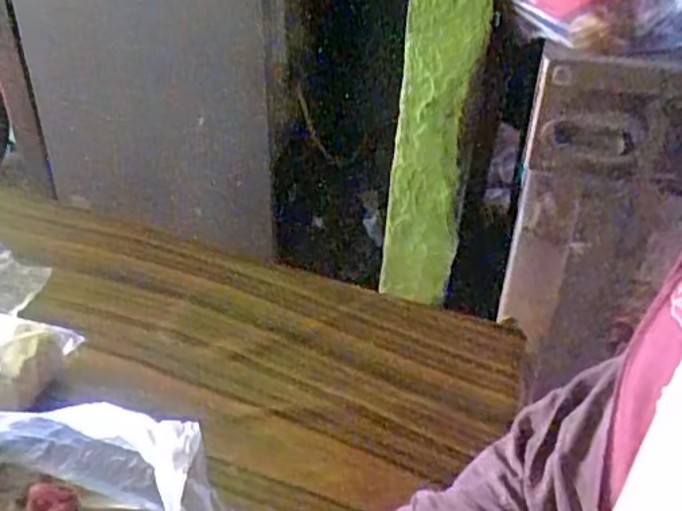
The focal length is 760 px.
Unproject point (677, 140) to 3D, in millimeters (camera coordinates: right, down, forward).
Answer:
(429, -149, 1043)

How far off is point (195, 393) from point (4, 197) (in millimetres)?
297

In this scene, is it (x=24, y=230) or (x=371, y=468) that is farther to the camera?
(x=24, y=230)

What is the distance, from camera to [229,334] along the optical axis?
56.3 cm

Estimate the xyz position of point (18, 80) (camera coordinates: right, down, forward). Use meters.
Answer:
(-0.633, -0.344, 1.425)

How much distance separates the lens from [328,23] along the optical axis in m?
1.11

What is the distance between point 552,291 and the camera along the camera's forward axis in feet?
3.80

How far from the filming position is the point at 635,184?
1.08 m

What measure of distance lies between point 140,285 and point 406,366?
0.21 meters

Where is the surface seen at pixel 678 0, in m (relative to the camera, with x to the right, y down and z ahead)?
(0.393, -0.300, 0.946)

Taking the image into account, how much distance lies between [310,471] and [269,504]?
0.126 ft

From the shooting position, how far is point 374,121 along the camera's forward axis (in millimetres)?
1522

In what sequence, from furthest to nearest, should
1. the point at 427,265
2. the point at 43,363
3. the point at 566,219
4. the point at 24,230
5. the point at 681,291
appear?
the point at 427,265 > the point at 566,219 > the point at 24,230 > the point at 43,363 > the point at 681,291

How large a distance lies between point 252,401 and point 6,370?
0.530 feet

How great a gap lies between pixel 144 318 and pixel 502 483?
288 millimetres

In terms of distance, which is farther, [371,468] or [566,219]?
[566,219]

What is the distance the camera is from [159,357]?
536 millimetres

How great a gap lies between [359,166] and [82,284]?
3.588 feet

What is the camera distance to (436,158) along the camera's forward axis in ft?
4.04

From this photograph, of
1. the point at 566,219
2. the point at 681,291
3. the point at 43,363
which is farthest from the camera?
the point at 566,219

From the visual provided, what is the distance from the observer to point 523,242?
1.16 metres

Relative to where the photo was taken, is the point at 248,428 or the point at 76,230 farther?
the point at 76,230

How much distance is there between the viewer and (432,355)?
579mm
